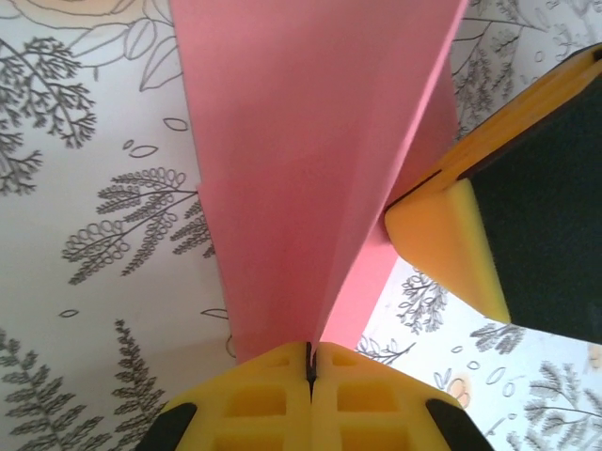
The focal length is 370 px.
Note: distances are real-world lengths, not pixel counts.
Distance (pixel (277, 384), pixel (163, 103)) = 6.9 centimeters
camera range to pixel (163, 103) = 8.8 centimeters
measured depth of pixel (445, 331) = 13.3 centimeters
